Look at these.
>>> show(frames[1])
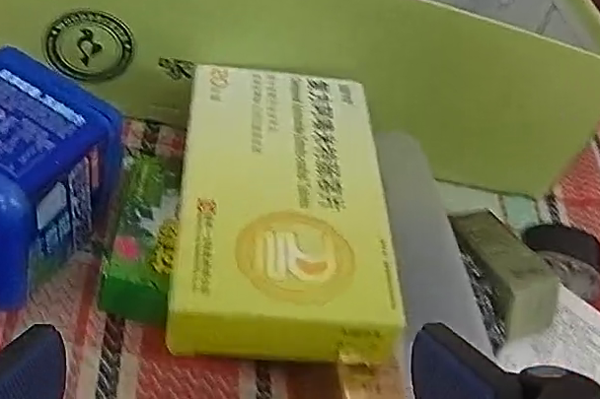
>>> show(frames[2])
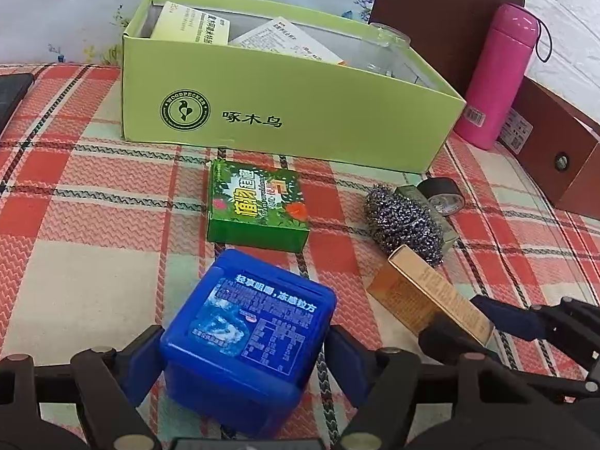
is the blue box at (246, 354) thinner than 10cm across yes
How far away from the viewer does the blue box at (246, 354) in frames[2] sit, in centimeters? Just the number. 12.1
